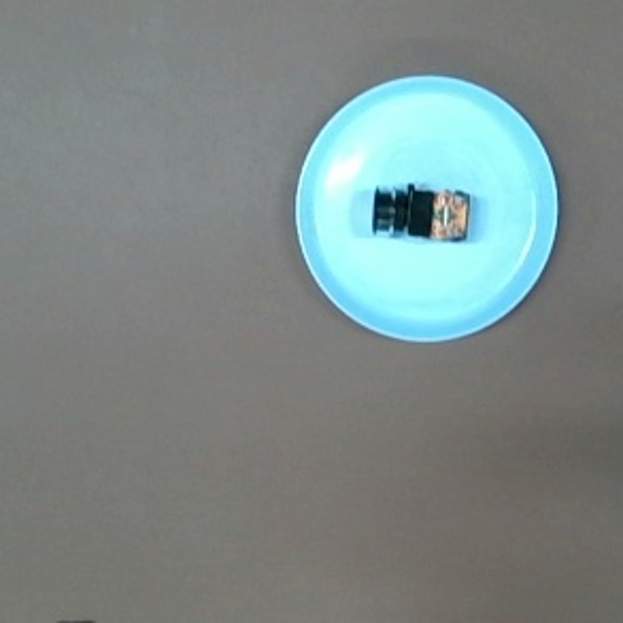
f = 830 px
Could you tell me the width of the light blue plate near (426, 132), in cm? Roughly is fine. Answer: roughly 19cm
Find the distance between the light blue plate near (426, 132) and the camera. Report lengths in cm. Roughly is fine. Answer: Roughly 59cm.
